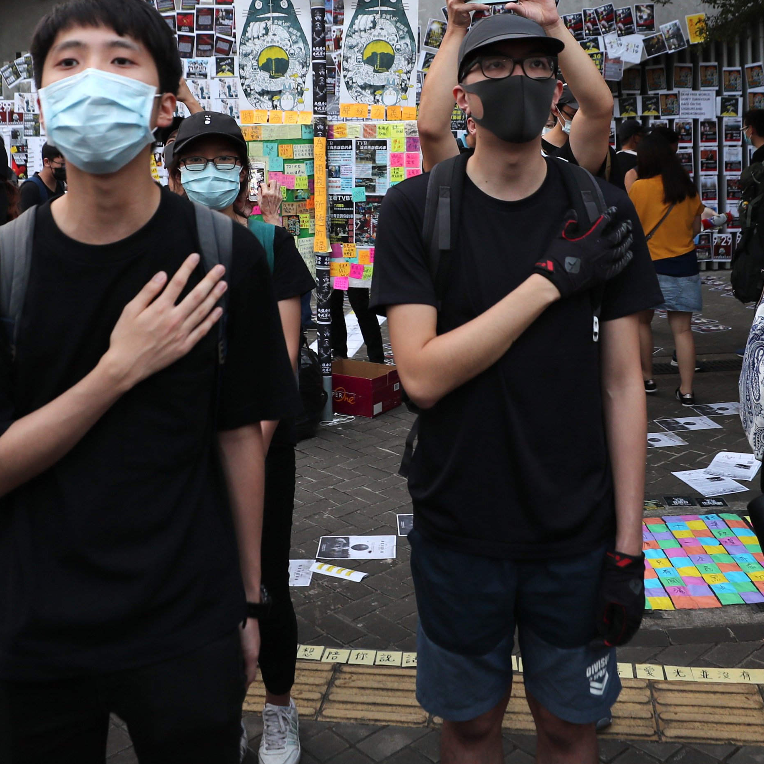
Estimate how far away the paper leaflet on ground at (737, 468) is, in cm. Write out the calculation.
Edge pixels: (709, 463), (759, 469)
Actual size ~ 29.4 cm
Apparent size = sqrt((759 - 709)**2 + (469 - 463)**2) = 50 px
Focal length ~ 940 px
Depth = focal length * actual size / apparent size = 940 * 29.4 / 50 = 552.7 cm
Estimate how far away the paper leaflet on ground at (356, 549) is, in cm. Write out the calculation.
Edge pixels: (318, 548), (395, 547)
Actual size ~ 37.4 cm
Apparent size = sqrt((395 - 318)**2 + (548 - 547)**2) = 77 px
Depth = focal length * actual size / apparent size = 940 * 37.4 / 77 = 456.6 cm
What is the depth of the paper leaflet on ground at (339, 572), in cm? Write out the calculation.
Edge pixels: (312, 566), (364, 577)
Actual size ~ 24.3 cm
Apparent size = sqrt((364 - 312)**2 + (577 - 566)**2) = 53 px
Depth = focal length * actual size / apparent size = 940 * 24.3 / 53 = 431.0 cm
